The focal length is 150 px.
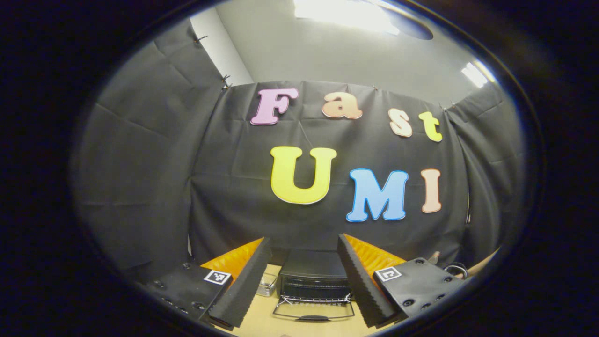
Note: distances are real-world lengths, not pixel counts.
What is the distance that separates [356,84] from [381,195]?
90.5cm

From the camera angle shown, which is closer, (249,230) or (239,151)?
(249,230)

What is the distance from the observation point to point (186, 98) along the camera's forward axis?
0.627 m

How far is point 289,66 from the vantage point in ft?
5.931

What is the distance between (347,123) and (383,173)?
378 mm

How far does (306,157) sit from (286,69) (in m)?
2.120

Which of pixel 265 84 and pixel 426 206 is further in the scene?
pixel 265 84

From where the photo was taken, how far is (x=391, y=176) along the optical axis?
705 millimetres

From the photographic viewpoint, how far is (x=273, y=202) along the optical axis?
28.32 inches

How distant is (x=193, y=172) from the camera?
78.6 centimetres

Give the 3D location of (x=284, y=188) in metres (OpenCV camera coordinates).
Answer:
(-0.077, 0.096, 0.729)

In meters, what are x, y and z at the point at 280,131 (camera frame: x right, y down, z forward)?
(-0.112, -0.262, 0.833)

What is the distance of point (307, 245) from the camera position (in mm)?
670

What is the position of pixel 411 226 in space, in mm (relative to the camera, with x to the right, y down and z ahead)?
(631, 353, 616)

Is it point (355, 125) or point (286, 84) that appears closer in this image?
point (355, 125)

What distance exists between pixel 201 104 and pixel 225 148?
436 millimetres

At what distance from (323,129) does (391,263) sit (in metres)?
0.816

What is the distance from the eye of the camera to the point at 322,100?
2.827 ft

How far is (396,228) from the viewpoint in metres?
0.628

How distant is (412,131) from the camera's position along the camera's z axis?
2.487ft

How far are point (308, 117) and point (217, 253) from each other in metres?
1.129
